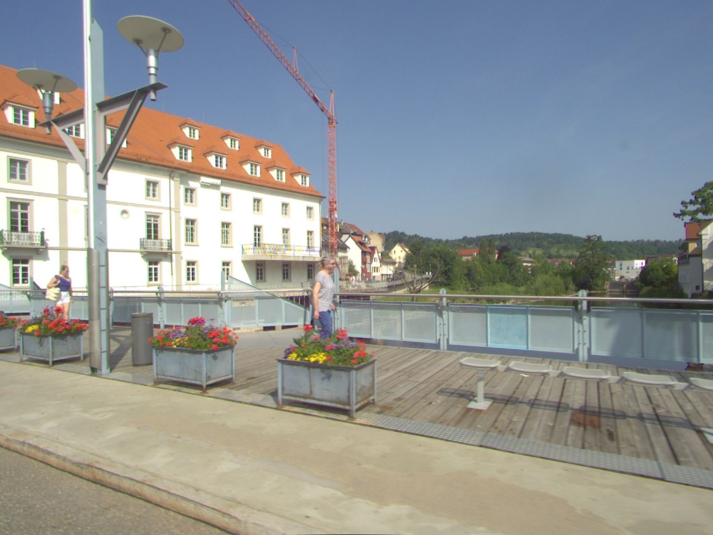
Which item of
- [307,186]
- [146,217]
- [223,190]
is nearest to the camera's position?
[146,217]

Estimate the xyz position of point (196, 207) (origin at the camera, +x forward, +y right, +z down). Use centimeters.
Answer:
(3921, -1442, -517)

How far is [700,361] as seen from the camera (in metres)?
6.29

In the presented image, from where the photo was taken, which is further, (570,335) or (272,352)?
(272,352)

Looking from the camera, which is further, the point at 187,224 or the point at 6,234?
the point at 187,224

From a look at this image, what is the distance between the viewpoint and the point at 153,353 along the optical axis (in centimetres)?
688

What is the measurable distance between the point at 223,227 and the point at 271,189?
716 centimetres

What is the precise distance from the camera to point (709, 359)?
6.25m

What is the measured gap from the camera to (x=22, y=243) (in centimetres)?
2807

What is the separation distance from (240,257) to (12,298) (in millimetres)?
26228

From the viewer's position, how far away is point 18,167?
94.7 ft

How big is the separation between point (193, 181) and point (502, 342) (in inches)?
1453

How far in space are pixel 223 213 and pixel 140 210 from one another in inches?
317

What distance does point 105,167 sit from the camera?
20.5 ft

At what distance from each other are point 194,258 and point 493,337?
35.6m

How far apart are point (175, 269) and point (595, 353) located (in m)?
35.7

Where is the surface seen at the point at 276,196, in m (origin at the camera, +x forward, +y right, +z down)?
(46.59, -8.52, -7.23)

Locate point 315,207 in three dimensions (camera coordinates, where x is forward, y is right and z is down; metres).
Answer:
(51.17, -4.81, -6.73)

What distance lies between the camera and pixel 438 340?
26.6ft

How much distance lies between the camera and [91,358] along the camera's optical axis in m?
7.29

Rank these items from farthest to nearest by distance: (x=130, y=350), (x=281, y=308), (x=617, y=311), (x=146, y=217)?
1. (x=146, y=217)
2. (x=281, y=308)
3. (x=130, y=350)
4. (x=617, y=311)

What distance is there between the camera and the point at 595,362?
679 centimetres

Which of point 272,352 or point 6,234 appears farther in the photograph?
point 6,234
